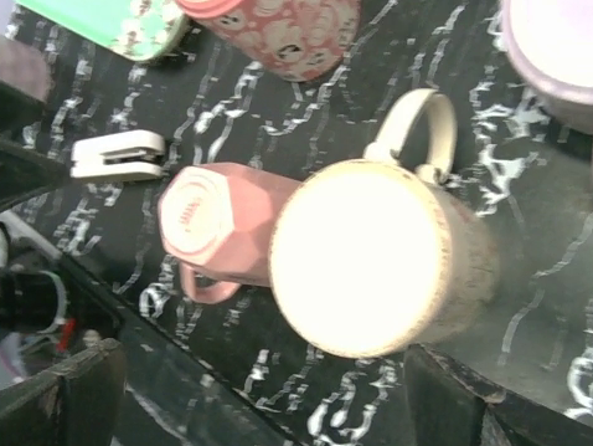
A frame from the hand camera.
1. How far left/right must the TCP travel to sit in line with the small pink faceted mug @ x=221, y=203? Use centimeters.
3.1 centimeters to the left.
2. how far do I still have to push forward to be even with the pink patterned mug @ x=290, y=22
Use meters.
0.274 meters.
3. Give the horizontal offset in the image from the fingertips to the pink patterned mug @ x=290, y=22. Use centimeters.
1.2 centimeters to the right.
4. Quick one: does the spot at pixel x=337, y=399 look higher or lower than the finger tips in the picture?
Lower.
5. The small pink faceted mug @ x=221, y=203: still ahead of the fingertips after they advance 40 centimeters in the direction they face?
No.
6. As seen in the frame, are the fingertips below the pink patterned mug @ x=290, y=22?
Yes.
